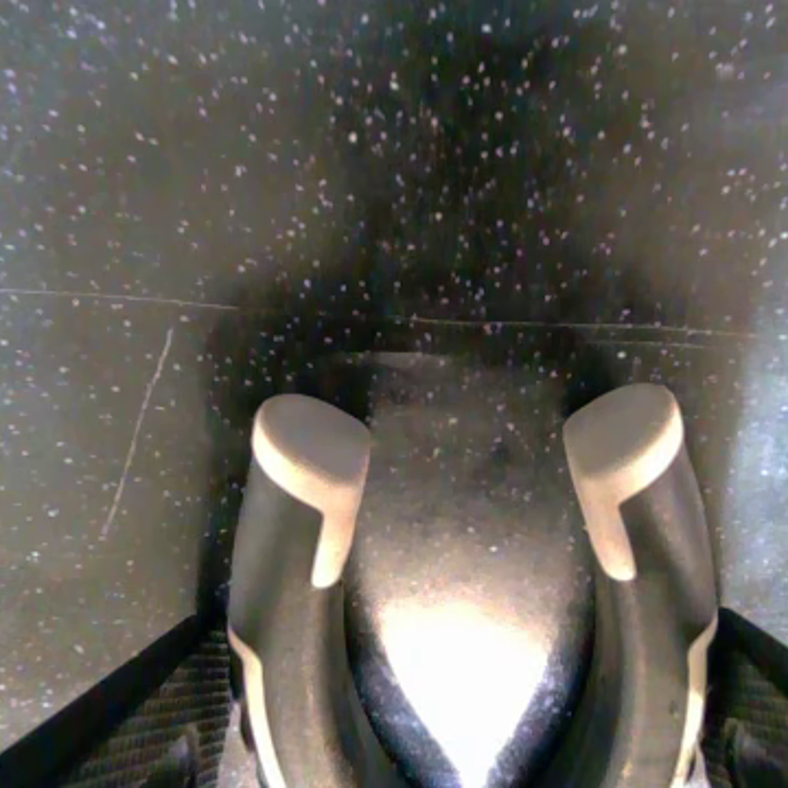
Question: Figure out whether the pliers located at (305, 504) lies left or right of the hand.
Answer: left

